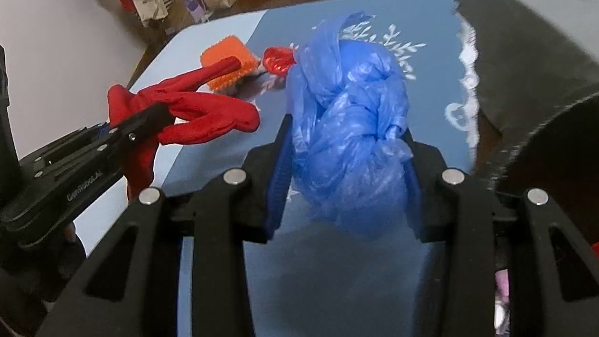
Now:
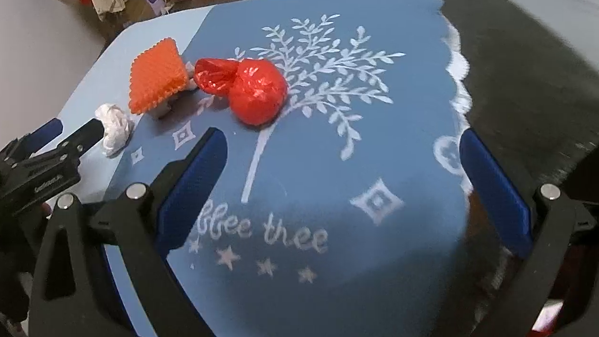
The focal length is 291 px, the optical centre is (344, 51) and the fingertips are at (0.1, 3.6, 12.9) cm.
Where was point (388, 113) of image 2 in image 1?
[414, 87]
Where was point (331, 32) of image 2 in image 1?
[369, 30]
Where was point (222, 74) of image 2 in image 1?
[285, 59]
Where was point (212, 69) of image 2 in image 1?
[278, 55]
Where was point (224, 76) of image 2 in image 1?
[286, 61]
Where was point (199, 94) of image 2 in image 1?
[263, 78]
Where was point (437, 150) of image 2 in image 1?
[448, 112]
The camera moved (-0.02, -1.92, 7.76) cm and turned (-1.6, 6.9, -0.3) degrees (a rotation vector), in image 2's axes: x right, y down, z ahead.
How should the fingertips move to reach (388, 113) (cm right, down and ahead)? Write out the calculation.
Same point in image 1: (414, 87)
Lens distortion: small
With the camera's turn undone = (414, 87) rotated by (1.6, -6.9, 0.3) degrees = (377, 78)
Shift in y = 78 - 113 = -35 px
Pixels from centre = 78 - 51 = 27 px
Depth = (focal length * move down - pixels from centre * move ahead) / shift = (291 * (-1.92) - 27 * 7.76) / (-35) = (-558.72 - 209.52) / (-35) = -768.24 / (-35) = 21.9 cm
Right of the camera = (x - centre x) * depth / focal length = (388 - 344) * 21.9 / 291 = 3.3 cm
Down from the camera = (y - centre y) * depth / focal length = (113 - 51) * 21.9 / 291 = 4.7 cm
From the fingertips = (right, down, depth) - fingertips = (3.3, 4.7, 21.9) - (0.1, 3.6, 12.9) = (3.2, 1.1, 9.0) cm
Between the fingers? no
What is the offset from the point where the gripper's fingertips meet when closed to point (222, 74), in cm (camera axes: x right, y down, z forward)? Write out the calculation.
Same point in image 1: (285, 59)
Lens distortion: too large to triangulate
Depth: about 22.9 cm
Right of the camera: about -10.3 cm
Down from the camera: about 1.9 cm
From the fingertips = (right, down, depth) - fingertips = (-10.3, 1.9, 22.9) - (0.1, 3.6, 12.9) = (-10.4, -1.7, 10.0) cm
Between the fingers? no
